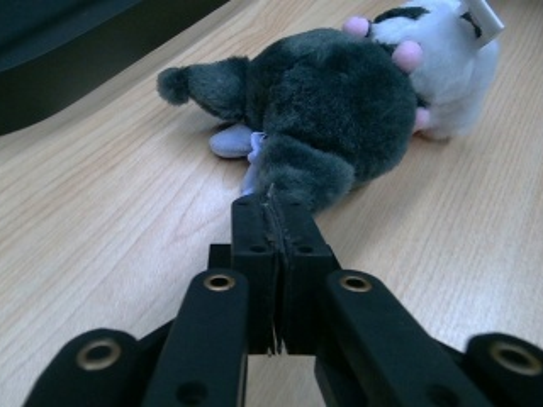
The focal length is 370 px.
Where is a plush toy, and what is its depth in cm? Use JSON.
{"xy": [318, 100], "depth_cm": 12.3}
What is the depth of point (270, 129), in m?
0.13
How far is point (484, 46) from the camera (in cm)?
12.7
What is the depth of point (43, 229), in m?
0.14
